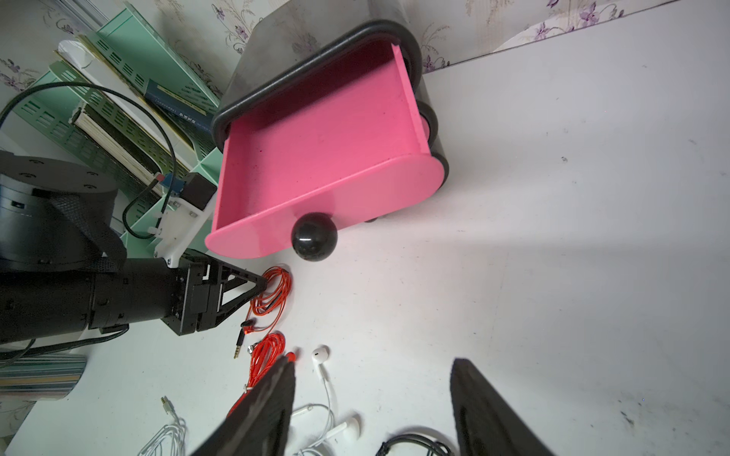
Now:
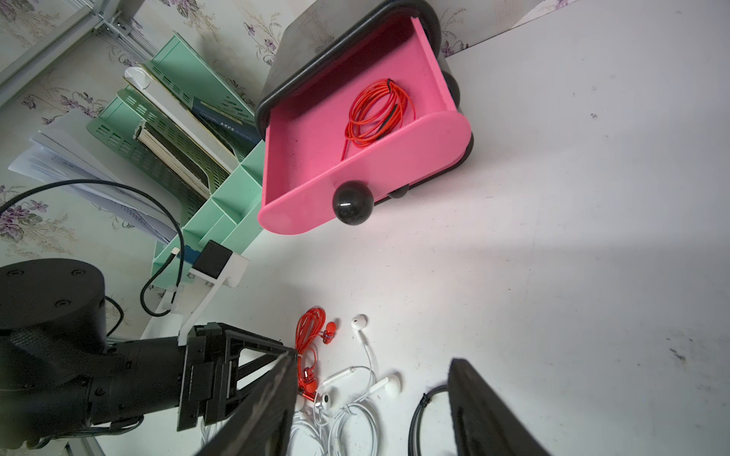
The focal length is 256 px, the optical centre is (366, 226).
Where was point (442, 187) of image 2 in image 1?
[415, 213]
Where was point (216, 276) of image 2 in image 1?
moved
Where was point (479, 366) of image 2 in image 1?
[440, 415]
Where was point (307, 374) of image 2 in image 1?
hidden
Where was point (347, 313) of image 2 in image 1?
[309, 343]
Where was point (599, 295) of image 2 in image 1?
[559, 348]
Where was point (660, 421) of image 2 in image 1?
out of view
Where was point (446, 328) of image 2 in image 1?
[410, 369]
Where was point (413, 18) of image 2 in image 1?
[393, 45]
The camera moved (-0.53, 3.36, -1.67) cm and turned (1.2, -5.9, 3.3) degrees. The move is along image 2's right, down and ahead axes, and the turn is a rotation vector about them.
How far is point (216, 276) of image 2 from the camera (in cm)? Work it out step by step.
In image 1: it moved, so can't triangulate
Depth ≈ 25.8 cm
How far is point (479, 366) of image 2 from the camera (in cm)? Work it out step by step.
In image 1: (440, 415)
Lens distortion: small, but non-square pixels can throw off triangulation
Depth ≈ 21.3 cm
